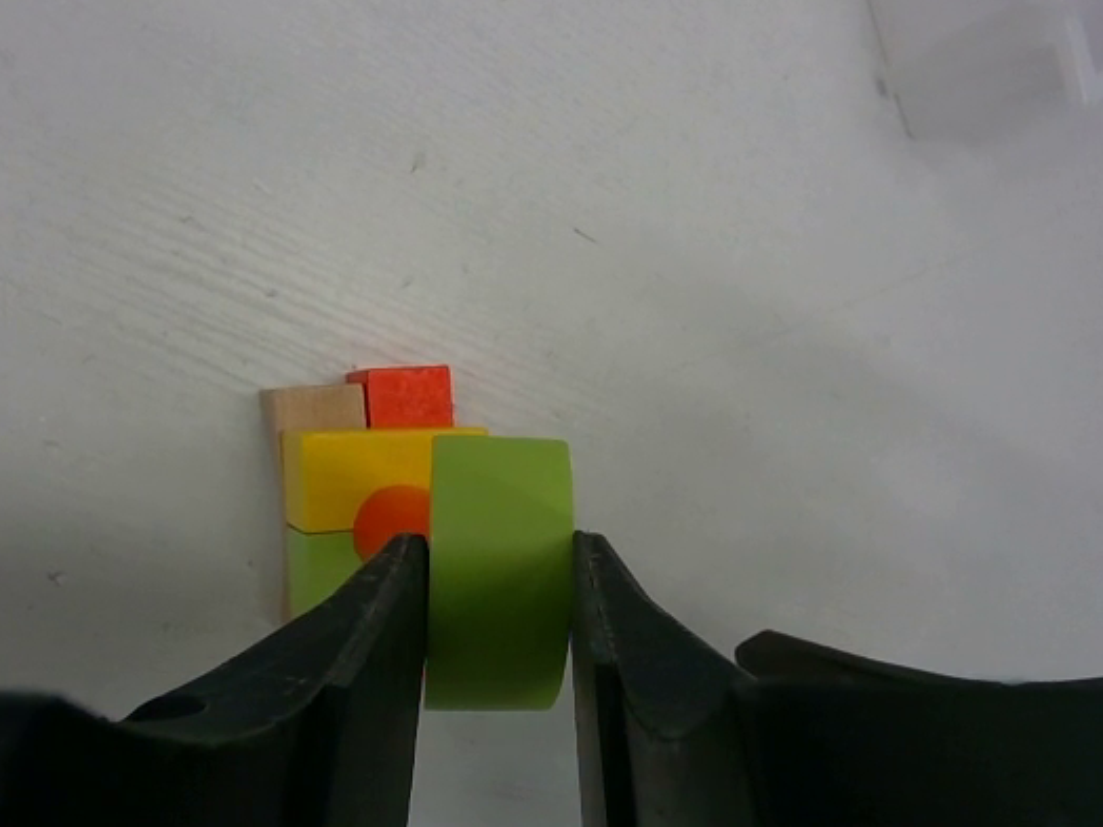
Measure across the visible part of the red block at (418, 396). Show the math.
True size ~ 2.6 cm
Edge pixels: (365, 396), (453, 396)
Size in the image = 453 - 365 = 88 px
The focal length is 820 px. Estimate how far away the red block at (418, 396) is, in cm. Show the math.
Distance from the camera = focal length * true size / size in the image = 820 * 2.6 / 88 = 24.2 cm
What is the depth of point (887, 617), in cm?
36.4
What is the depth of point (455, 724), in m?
0.288
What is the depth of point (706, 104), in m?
0.304
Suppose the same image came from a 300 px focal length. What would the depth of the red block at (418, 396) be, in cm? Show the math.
Distance from the camera = focal length * true size / size in the image = 300 * 2.6 / 88 = 8.9 cm
